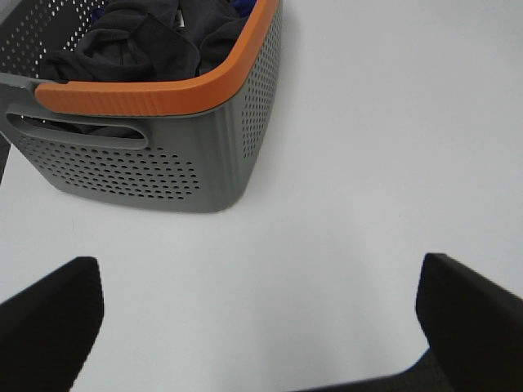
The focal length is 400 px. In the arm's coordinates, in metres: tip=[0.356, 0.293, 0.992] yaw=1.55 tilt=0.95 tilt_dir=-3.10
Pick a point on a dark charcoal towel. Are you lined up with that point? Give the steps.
Dark charcoal towel: pixel (143, 40)
Where the gripper would land if lowered straight down: (276, 388)
Gap right in the image ≈ -0.144 m
Gap up in the image ≈ 0.347 m
Image right, in the arm's axes = (cos(yaw), sin(yaw)) = (cos(1.55), sin(1.55)) = (0.021, 1.000)
Image up, in the arm's axes = (-sin(yaw), cos(yaw)) = (-1.000, 0.021)
Move = gap right · image right + gap up · image up = -0.144 · (0.021, 1.000) + 0.347 · (-1.000, 0.021) = (-0.350, -0.137) m
Goal = tip + move = (0.356, 0.293) + (-0.350, -0.137) = (0.006, 0.156) m
Length of the move = √((-0.350)² + (-0.137)²) = 0.376 m
Lined up (within 0.02 m)? 0.376 ≥ 0.02, so no
